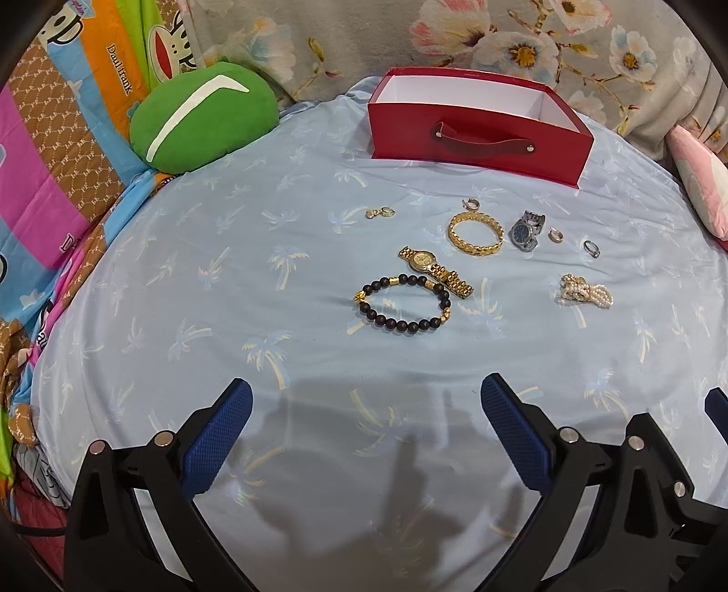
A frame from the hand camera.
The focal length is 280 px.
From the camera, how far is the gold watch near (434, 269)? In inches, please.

9.1 inches

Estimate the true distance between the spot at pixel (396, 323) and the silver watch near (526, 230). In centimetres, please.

16.2 centimetres

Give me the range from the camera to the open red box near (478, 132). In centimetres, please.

30.4 centimetres

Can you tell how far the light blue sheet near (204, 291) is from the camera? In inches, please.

9.8 inches

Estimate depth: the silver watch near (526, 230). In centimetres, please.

23.5 centimetres

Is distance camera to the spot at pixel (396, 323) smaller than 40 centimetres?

yes

